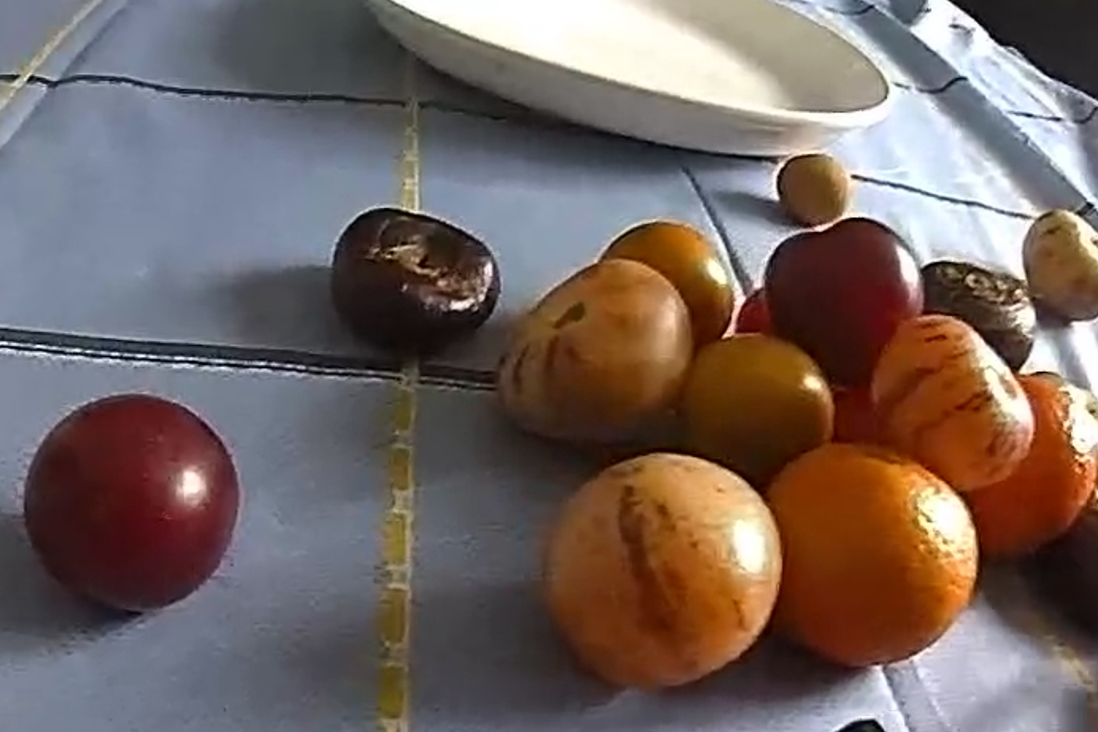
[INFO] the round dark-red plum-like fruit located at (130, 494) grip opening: 3.9 cm
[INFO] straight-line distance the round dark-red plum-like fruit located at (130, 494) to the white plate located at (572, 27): 39.9 cm
